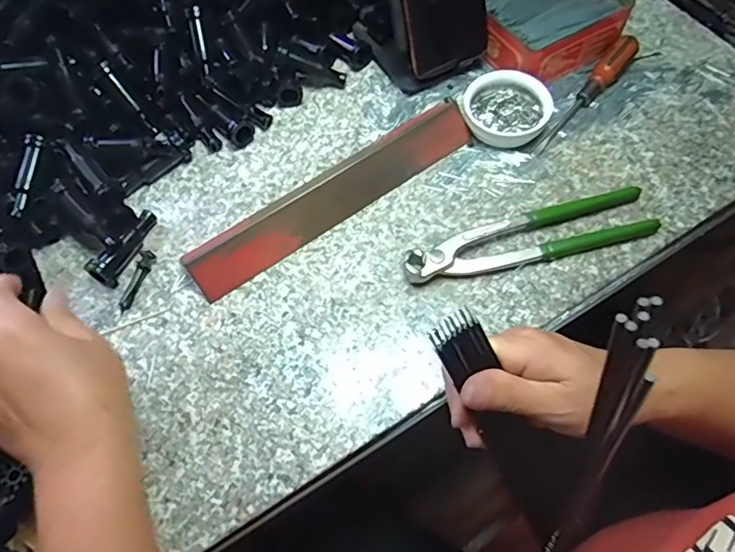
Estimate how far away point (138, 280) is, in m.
0.41
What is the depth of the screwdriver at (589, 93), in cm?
48.0
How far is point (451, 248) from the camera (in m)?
0.41
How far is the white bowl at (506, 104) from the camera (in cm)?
46.8
